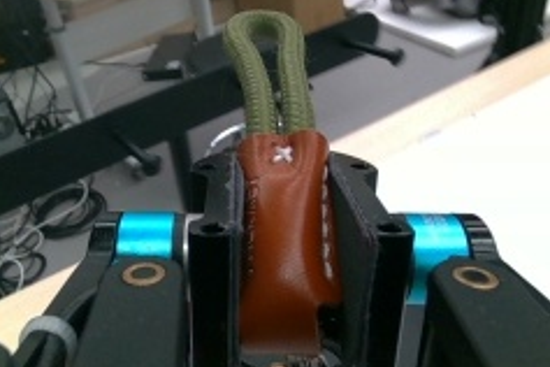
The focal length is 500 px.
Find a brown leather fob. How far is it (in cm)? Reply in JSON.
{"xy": [288, 238], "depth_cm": 8.9}
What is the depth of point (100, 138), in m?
0.22
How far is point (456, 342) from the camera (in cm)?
6.2
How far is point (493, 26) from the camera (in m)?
2.31
